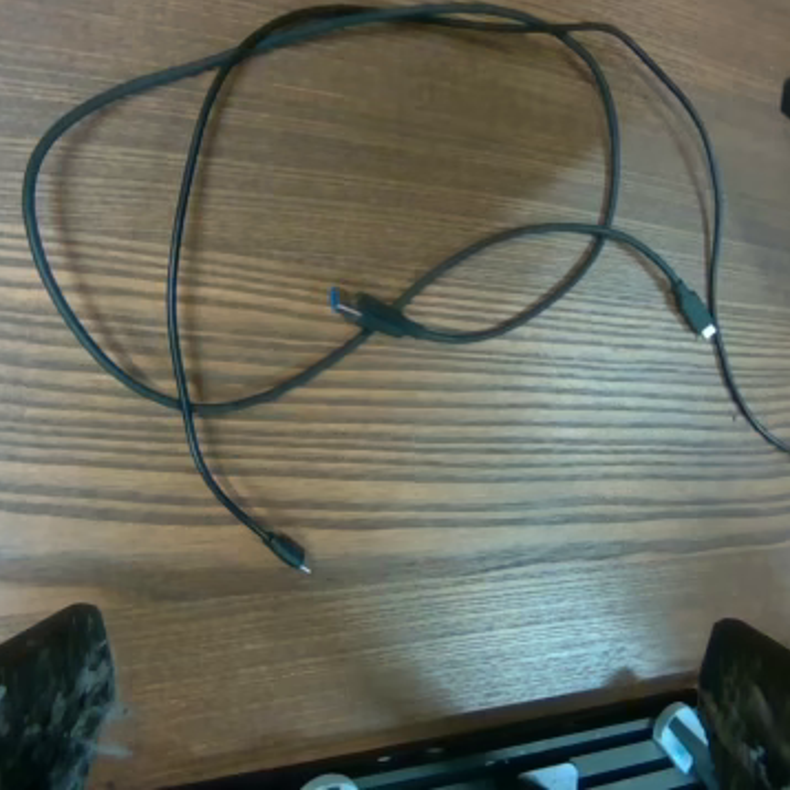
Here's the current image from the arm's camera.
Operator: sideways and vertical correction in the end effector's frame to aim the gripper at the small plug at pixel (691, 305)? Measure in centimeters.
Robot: 15.4 right, 5.9 down
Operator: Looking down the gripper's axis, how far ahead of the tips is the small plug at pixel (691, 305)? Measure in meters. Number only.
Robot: 0.310
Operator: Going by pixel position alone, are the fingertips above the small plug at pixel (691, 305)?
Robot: no
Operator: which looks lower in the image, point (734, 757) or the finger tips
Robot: point (734, 757)
